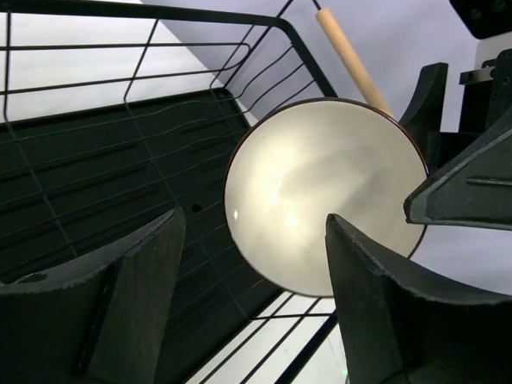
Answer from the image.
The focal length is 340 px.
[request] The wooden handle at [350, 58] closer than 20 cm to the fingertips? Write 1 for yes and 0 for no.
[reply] 0
